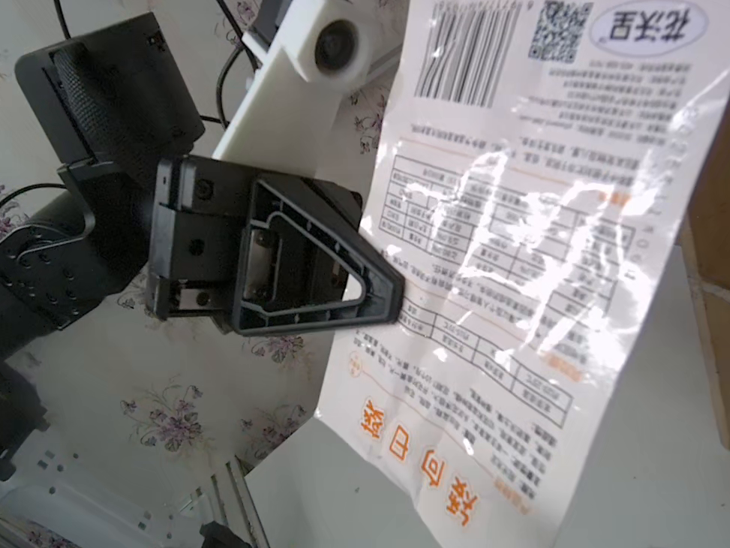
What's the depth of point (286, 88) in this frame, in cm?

22.0 centimeters.

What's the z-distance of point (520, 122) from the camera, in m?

0.155 meters.

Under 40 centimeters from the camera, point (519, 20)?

Yes.

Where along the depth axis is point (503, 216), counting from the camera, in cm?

15.9 centimeters.

